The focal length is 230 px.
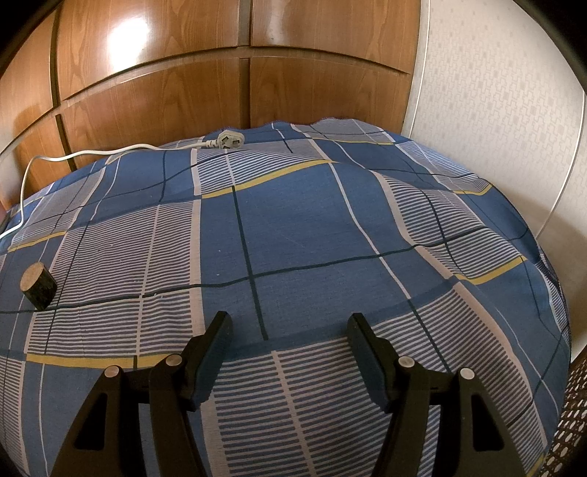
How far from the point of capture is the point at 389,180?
0.19 metres

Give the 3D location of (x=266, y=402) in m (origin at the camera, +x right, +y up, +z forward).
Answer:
(-0.011, -0.069, 0.090)

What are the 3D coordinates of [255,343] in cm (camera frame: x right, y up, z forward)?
(-1.7, -4.6, 11.2)

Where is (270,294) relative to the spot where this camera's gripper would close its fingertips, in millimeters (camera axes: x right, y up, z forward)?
(-12, 13, 6)

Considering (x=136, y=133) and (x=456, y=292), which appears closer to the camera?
(x=456, y=292)

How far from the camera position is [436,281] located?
0.461 feet

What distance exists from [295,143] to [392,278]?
25.7 cm

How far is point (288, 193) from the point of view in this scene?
0.20 metres

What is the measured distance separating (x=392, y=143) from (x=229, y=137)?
0.29 m

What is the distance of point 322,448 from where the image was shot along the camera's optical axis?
73 mm

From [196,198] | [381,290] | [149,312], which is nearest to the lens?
[149,312]

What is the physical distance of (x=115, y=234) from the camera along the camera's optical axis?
16.8 cm

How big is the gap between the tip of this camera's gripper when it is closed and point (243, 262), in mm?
51

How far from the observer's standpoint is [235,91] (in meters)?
0.32

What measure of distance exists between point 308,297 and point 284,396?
61 mm

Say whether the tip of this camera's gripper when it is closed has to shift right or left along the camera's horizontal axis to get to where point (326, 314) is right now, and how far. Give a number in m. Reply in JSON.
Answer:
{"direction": "right", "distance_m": 0.021}

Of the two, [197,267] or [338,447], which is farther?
[197,267]

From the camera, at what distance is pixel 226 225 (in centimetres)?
17.7

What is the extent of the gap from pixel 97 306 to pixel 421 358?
21.6 centimetres

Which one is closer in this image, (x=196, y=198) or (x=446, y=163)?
(x=196, y=198)

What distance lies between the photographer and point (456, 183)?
0.29m

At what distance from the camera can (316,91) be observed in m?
0.36

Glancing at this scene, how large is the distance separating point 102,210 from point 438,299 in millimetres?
337

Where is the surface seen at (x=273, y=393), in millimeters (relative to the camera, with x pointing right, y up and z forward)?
(-7, -66, 94)

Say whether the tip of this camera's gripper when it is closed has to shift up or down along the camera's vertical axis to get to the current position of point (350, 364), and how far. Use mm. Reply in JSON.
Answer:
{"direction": "down", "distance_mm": 20}

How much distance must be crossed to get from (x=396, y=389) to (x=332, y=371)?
0.149 ft

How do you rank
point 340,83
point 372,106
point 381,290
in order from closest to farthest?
point 381,290, point 340,83, point 372,106
